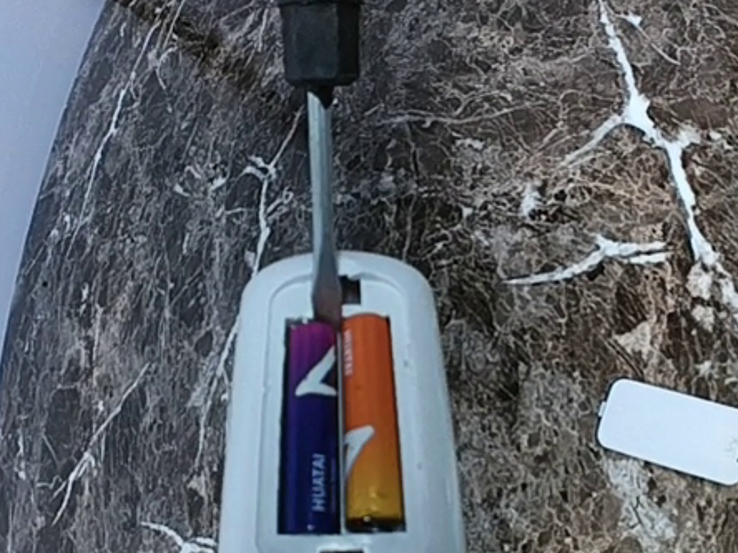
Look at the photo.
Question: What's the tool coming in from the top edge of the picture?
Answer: A flat-blade screwdriver

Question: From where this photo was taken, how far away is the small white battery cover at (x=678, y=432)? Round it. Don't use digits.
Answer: seven inches

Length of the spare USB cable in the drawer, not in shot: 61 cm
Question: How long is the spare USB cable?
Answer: The spare USB cable is 61 cm long.

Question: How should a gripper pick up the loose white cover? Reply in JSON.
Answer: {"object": "loose white cover", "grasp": "pinch across the two long edges", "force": "light", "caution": "thin and flat on the surface, so keep the fingertips low and avoid the small tab on its end"}

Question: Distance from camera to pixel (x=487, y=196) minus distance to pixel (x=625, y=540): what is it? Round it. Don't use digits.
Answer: three inches

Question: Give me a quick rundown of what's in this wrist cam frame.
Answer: A white handheld device, probably a remote, lies on a dark brown marble-patterned surface with its battery bay open and two batteries inside, one purple-blue and one orange. A flat-blade screwdriver tip reaches down from the top to the upper end of the bay. A white cover piece lies off to the right.

